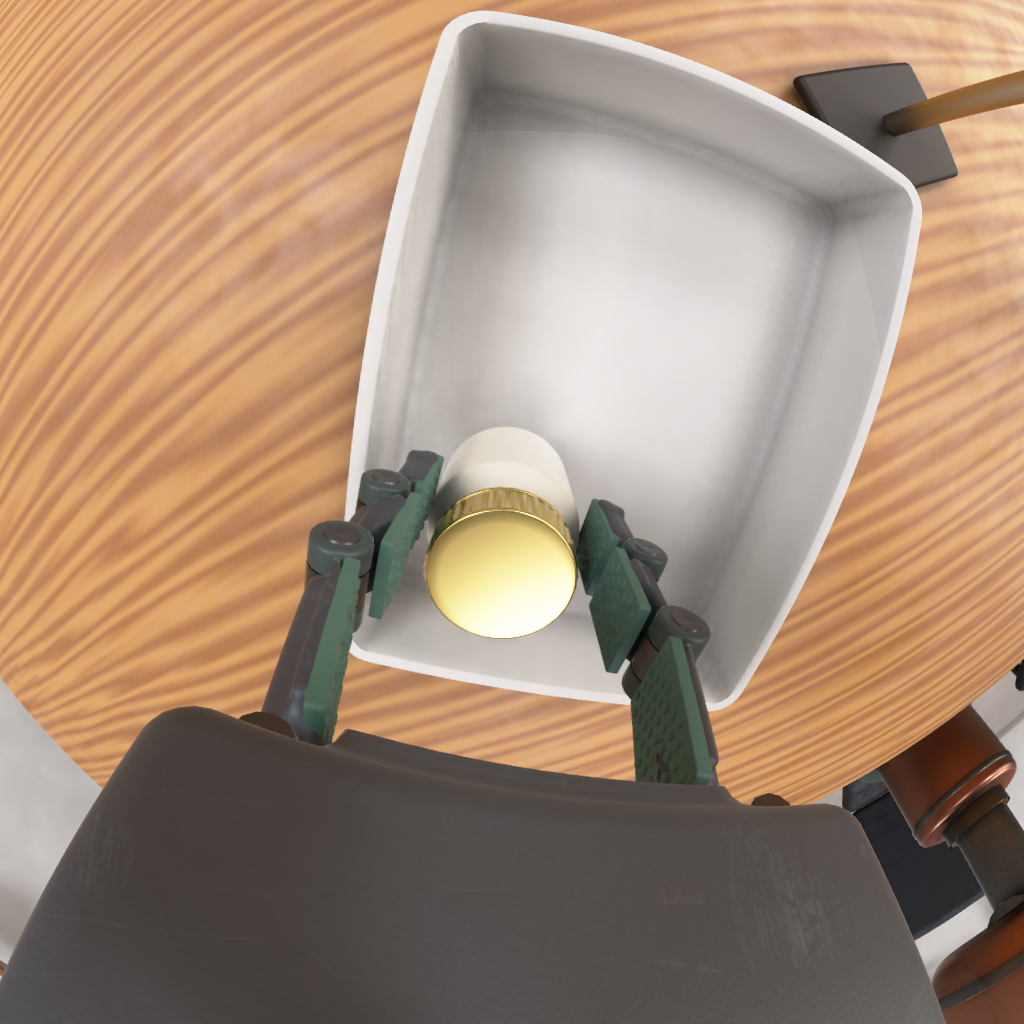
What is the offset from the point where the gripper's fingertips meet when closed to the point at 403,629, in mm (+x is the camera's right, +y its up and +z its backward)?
(-60, -60, -89)

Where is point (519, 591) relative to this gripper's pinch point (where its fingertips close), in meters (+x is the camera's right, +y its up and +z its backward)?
(0.003, -0.021, 0.011)

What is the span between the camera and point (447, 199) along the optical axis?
211mm

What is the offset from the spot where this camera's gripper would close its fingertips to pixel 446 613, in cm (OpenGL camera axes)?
(-2.2, -2.9, 0.7)

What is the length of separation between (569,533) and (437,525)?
0.046 metres

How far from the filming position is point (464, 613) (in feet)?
0.535

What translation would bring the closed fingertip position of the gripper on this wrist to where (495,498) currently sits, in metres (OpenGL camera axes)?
(-0.005, 0.010, 0.014)

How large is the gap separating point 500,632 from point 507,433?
0.090 meters

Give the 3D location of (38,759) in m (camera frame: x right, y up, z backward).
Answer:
(-2.171, -1.135, -1.241)

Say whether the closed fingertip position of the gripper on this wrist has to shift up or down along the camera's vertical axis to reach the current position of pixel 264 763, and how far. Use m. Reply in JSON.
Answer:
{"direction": "down", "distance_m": 0.018}

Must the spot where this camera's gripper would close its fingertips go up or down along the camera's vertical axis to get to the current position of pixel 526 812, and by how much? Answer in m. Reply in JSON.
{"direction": "down", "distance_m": 0.024}

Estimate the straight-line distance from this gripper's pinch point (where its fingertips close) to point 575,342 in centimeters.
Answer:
12.7

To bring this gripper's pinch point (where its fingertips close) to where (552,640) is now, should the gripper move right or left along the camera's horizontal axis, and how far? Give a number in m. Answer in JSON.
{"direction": "right", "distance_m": 0.025}

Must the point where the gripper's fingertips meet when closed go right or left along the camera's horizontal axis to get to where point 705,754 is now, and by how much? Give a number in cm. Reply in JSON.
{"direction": "right", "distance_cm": 3.6}

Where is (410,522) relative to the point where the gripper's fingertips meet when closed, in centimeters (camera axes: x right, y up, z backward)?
(-2.7, 0.3, 3.9)

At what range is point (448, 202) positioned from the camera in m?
0.213

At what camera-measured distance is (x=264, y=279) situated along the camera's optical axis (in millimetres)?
233

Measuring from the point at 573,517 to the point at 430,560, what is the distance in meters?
0.058

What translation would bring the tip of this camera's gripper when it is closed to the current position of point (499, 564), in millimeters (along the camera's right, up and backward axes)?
(-3, -11, 15)

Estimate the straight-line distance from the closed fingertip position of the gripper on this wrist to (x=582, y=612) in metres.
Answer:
0.161
